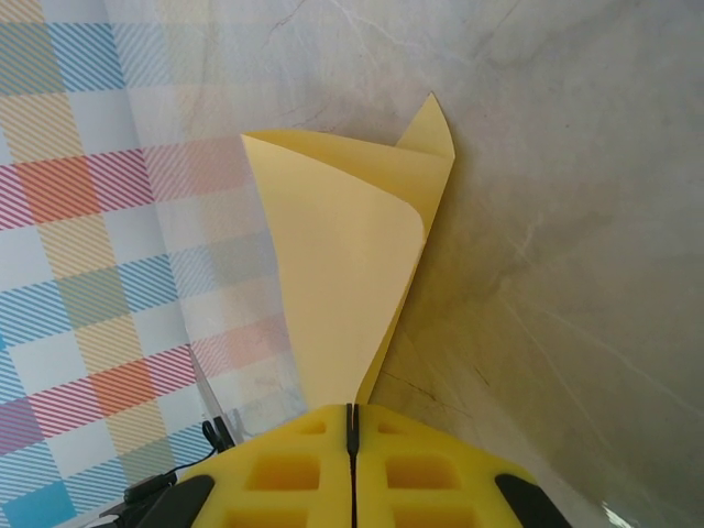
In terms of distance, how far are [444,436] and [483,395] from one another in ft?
0.093

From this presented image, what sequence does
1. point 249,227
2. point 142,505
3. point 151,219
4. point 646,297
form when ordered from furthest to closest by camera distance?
point 151,219 > point 142,505 > point 249,227 > point 646,297

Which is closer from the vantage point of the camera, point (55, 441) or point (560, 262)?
point (560, 262)

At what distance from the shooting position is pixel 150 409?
78.5 cm

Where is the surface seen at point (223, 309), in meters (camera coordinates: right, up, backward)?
(-0.103, -0.037, -0.362)

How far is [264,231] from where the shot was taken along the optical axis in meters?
0.208

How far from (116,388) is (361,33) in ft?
2.635

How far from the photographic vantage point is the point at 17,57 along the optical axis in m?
0.572

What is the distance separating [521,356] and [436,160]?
0.043 meters

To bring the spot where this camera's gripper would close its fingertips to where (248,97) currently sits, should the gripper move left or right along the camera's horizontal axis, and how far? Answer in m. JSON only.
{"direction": "left", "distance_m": 0.043}

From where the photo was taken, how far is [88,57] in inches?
24.06

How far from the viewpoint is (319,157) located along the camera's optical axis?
0.109 metres

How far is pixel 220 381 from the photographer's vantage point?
0.510m

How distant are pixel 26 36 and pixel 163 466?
74.1 cm

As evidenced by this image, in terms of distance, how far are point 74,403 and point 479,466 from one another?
0.827 metres

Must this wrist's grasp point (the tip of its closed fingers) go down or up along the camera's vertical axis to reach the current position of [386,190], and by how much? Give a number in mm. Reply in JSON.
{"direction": "up", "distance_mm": 51}

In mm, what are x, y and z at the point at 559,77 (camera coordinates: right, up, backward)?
(32, 28, -64)

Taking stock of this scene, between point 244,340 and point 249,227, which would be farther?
point 244,340

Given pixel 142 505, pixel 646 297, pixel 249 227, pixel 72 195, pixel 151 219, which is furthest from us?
pixel 151 219

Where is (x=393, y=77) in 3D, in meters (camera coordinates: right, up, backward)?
(0.010, 0.042, -0.097)

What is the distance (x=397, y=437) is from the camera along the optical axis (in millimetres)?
74

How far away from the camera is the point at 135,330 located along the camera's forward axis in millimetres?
738

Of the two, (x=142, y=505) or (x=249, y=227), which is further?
(x=142, y=505)

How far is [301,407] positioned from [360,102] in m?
0.170

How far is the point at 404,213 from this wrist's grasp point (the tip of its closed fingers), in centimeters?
4.8

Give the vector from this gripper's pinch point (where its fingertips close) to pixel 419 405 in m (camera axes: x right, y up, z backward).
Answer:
(0.019, -0.005, -0.031)

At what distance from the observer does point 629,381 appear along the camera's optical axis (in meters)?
0.066
